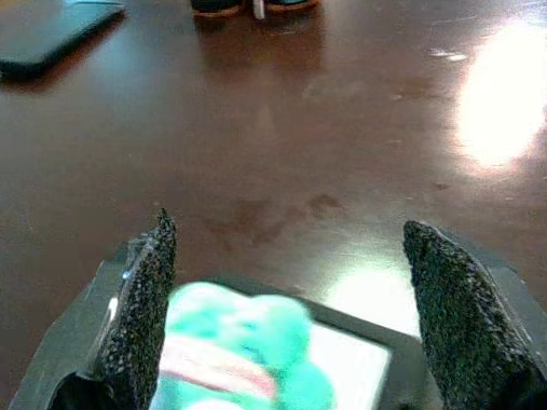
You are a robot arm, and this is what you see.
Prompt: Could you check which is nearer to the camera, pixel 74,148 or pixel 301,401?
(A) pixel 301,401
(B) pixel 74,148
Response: (A) pixel 301,401

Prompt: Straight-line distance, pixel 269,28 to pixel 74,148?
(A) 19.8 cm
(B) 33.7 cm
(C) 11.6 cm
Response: (A) 19.8 cm

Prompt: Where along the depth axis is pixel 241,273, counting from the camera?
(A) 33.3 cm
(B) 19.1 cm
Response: (B) 19.1 cm

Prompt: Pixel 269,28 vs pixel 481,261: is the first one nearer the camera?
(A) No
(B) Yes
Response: (A) No

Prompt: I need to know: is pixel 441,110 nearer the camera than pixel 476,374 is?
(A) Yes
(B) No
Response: (B) No

